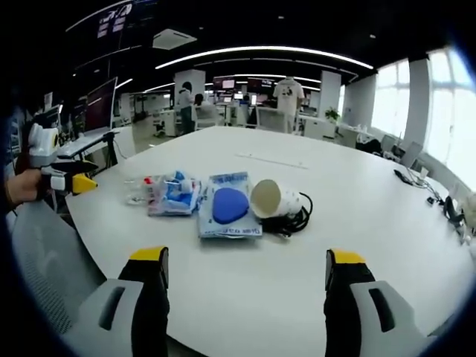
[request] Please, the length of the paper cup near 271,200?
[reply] ~9.2 cm
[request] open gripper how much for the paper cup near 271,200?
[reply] ~6.1 cm
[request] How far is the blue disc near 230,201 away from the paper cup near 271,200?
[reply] ~10.3 cm
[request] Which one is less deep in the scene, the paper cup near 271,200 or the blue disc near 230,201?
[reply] the paper cup
